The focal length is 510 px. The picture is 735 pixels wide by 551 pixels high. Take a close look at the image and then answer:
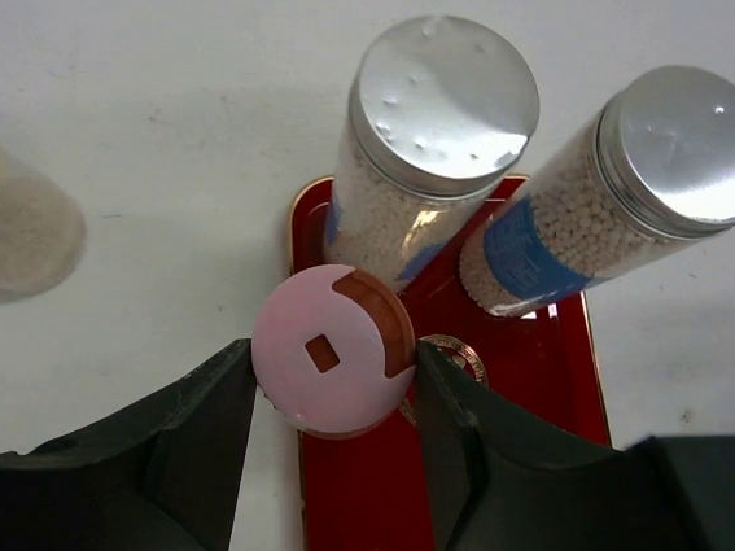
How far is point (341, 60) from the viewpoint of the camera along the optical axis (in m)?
0.333

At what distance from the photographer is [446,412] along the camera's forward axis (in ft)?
0.328

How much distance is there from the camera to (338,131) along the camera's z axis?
1.046 ft

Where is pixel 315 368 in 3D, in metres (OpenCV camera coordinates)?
(-0.014, 0.025, 0.136)

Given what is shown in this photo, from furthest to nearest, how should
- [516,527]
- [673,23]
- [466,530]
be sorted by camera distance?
[673,23]
[466,530]
[516,527]

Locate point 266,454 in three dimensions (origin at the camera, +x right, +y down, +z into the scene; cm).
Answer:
(-5.3, 9.4, 26.0)

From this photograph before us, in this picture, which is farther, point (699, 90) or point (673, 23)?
point (673, 23)

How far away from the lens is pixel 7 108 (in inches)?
11.32

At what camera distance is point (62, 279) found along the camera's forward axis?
265 millimetres

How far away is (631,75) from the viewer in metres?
0.369

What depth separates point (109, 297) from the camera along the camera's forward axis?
0.268 meters

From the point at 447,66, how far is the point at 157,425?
0.131 metres

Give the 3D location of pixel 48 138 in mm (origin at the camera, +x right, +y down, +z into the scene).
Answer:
(-185, -80, 287)

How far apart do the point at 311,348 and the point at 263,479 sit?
152mm

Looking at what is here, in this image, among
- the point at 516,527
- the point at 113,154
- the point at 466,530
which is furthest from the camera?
the point at 113,154

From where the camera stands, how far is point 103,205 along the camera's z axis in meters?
0.281

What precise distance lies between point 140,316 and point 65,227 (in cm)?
5.9

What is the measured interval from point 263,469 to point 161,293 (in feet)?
0.361

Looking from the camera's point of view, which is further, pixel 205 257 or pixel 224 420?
pixel 205 257

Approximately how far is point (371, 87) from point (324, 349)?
0.254ft

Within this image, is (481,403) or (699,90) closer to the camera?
(481,403)

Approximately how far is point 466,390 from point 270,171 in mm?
233

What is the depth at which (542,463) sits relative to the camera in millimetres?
62
